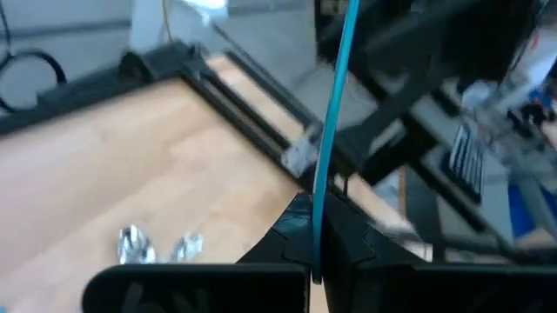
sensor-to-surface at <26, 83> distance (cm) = 122
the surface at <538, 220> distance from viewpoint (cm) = 192
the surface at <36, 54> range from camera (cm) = 111
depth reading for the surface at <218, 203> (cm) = 47
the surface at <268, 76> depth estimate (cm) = 237
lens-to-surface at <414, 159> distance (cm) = 88
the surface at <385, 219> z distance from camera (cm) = 67
